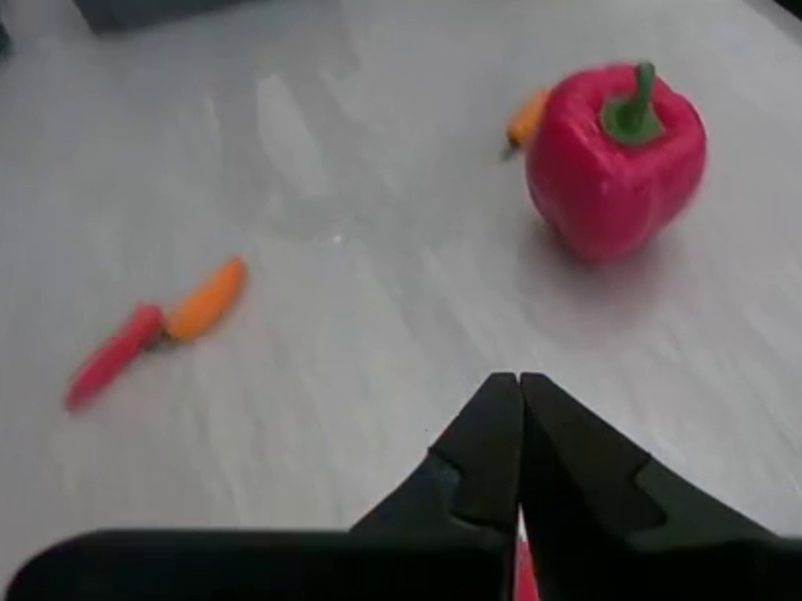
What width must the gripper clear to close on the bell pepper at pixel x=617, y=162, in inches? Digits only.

3.2

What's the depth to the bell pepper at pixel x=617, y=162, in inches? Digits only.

10.4

